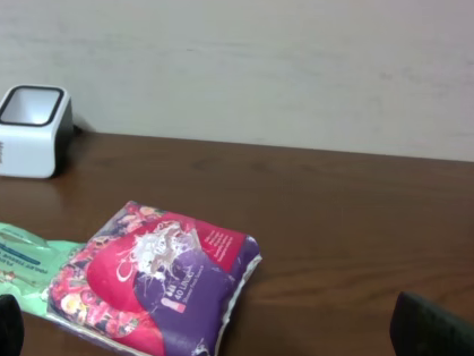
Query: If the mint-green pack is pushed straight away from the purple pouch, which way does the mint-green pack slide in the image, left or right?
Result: left
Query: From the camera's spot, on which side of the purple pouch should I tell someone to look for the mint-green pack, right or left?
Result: left
